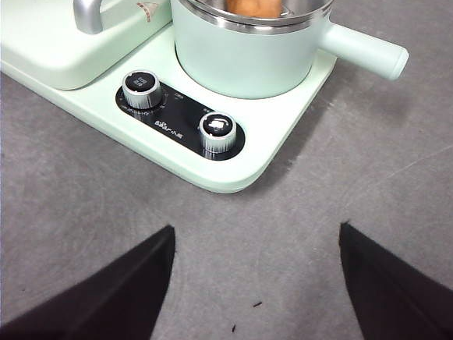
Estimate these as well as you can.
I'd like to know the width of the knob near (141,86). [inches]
1.3in
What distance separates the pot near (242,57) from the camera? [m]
0.314m
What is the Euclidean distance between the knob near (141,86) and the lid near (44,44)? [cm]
9.6cm
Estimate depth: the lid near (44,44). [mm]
323mm
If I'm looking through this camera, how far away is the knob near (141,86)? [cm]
32.5cm
